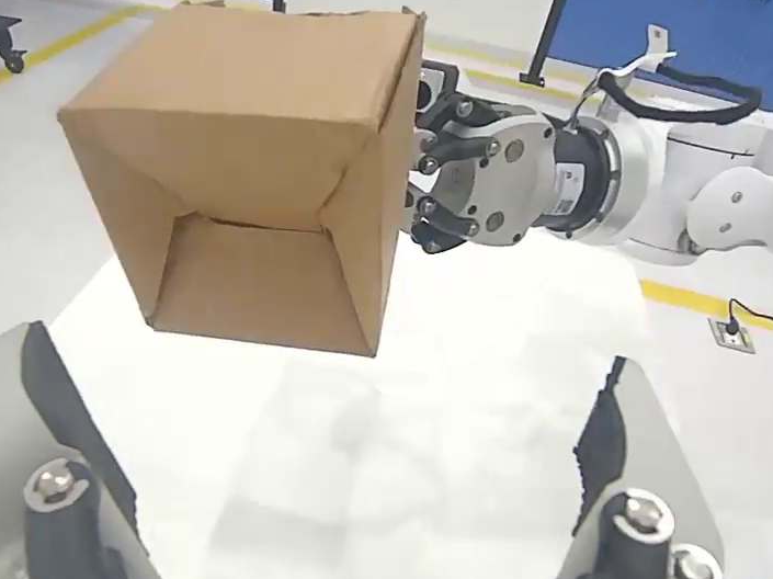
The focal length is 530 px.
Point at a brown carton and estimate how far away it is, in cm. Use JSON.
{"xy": [242, 150], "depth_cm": 12.8}
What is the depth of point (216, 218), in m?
0.16
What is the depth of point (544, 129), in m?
0.27
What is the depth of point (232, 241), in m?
0.16
